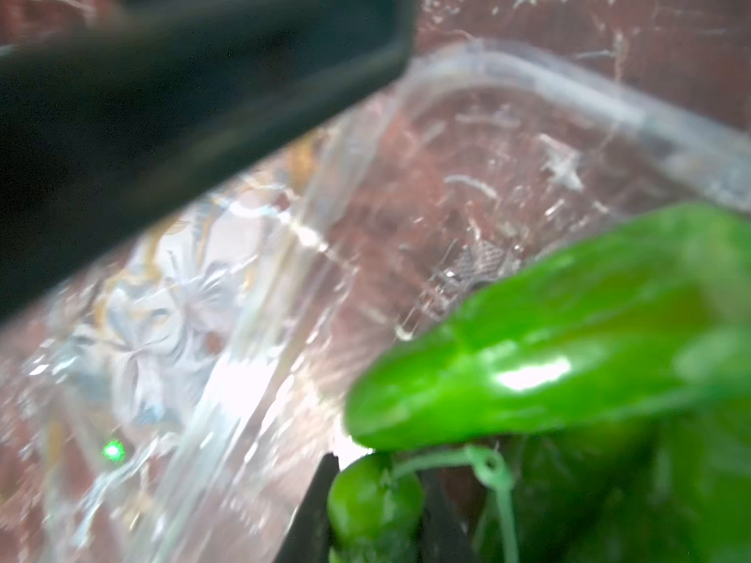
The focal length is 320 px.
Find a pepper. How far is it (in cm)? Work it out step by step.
Position in the image: (372, 502)
Edges: (328, 515), (421, 515)
Span in pixels = 421 − 328 = 93 px
Actual span ≈ 2.0 cm
Distance = focal length × actual span / span in pixels = 320 × 2.0 / 93 = 6.9 cm
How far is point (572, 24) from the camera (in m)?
0.094
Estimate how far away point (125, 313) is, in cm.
14.5
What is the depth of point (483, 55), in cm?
10.1
